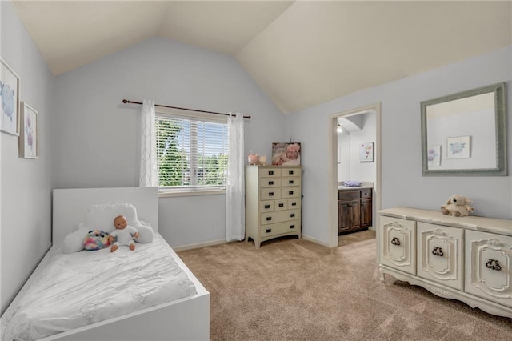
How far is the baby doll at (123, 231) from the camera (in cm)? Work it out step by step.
Edges: (117, 215), (117, 249)
True span: about 31.5 cm
Span in pixels = 249 - 215 = 34 px
Focal length: about 250 px
Distance from the camera = focal length * true span / span in pixels = 250 * 31.5 / 34 = 231.6 cm
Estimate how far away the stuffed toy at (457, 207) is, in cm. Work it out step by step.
Edges: (440, 208), (473, 208)
True span: about 30.1 cm
Span in pixels = 473 - 440 = 33 px
Distance from the camera = focal length * true span / span in pixels = 250 * 30.1 / 33 = 228.0 cm
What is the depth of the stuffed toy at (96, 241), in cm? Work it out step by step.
Edges: (82, 242), (110, 242)
True span: about 24.6 cm
Span in pixels = 110 - 82 = 28 px
Distance from the camera = focal length * true span / span in pixels = 250 * 24.6 / 28 = 219.6 cm
